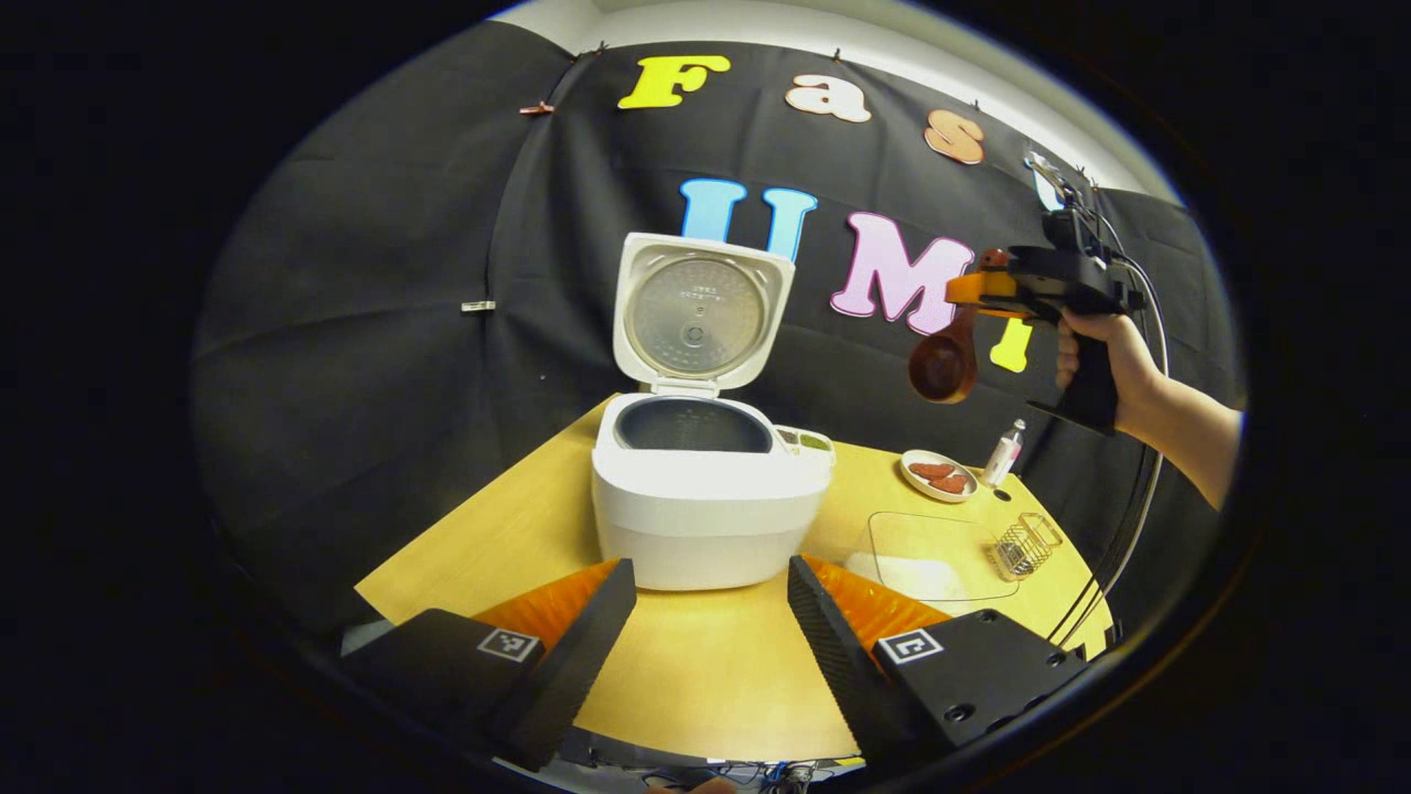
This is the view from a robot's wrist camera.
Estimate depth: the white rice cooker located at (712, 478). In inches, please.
Around 12in.
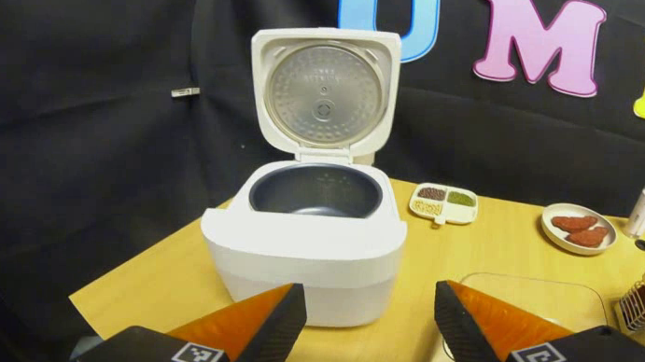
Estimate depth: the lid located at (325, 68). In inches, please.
Around 18in.
